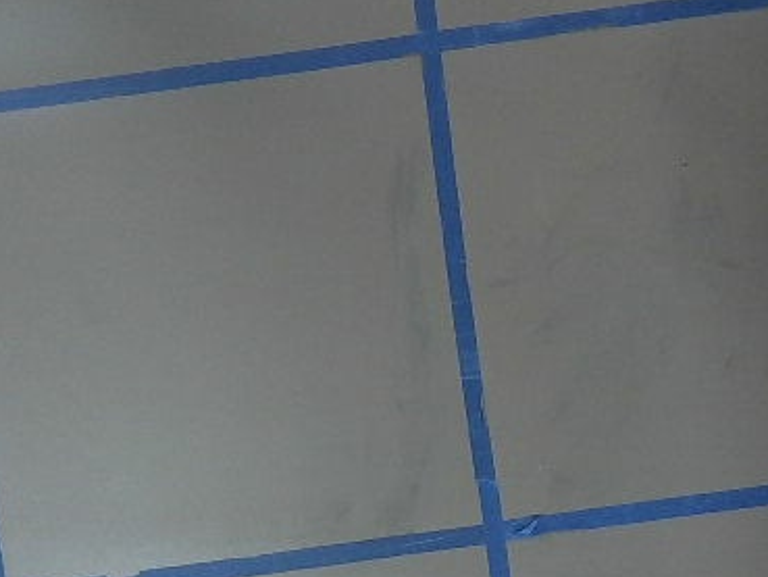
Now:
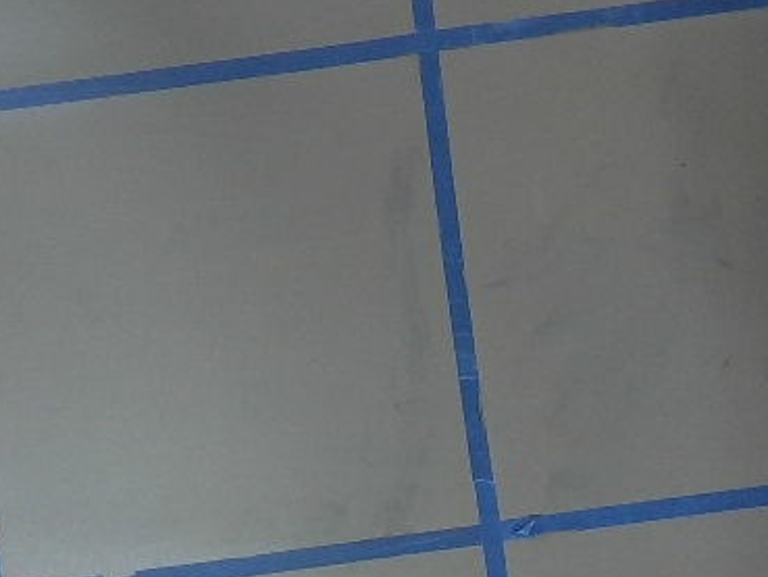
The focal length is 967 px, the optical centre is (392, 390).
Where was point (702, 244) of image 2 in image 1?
[704, 244]
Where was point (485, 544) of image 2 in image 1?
[488, 544]
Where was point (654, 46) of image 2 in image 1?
[656, 47]
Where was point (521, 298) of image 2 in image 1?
[523, 299]
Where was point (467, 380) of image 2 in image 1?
[469, 380]
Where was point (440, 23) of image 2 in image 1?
[442, 24]
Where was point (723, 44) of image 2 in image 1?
[725, 45]
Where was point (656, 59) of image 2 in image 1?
[658, 59]
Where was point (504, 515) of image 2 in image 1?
[507, 515]
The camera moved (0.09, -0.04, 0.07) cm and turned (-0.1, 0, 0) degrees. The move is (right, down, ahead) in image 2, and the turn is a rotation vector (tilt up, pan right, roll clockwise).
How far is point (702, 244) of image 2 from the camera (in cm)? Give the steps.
Same point in image 1: (704, 244)
Lens distortion: small
With the camera's turn undone = (704, 244) rotated by (0.1, 0, 0) degrees = (704, 242)
Parallax in x = 704 - 702 = 2 px, too small to triangulate
Estimated depth: about 46.5 cm
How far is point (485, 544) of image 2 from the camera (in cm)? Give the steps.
Same point in image 1: (488, 544)
Lens distortion: small
With the camera's turn undone = (488, 544) rotated by (0.1, 0, 0) degrees = (488, 542)
Parallax in x = 488 - 485 = 3 px, too small to triangulate
Estimated depth: about 47.1 cm
